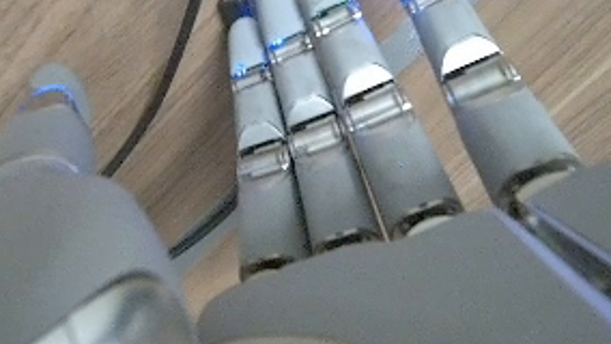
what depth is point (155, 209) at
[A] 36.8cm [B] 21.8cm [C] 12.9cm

[B]

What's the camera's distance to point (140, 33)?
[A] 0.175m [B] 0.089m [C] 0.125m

[A]

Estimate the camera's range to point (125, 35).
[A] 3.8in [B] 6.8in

[B]

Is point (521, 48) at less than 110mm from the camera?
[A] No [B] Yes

[A]

